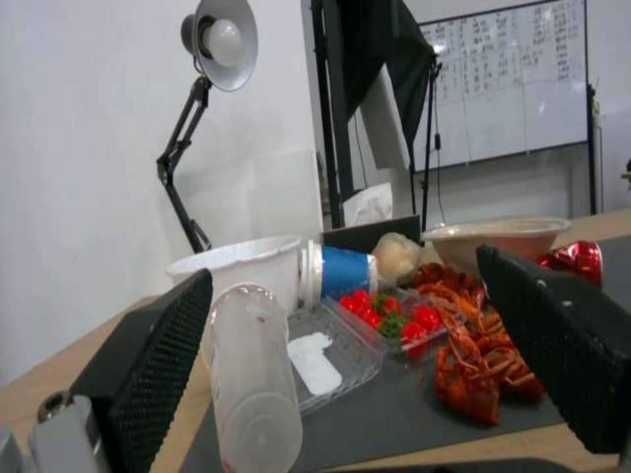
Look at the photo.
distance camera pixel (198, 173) Close to 32.3 in.
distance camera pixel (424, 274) Close to 20.9 in.
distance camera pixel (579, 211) Close to 118.8 in.
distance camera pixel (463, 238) Close to 18.5 in.
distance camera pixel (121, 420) Close to 2.7 in.
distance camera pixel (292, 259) Close to 19.6 in.
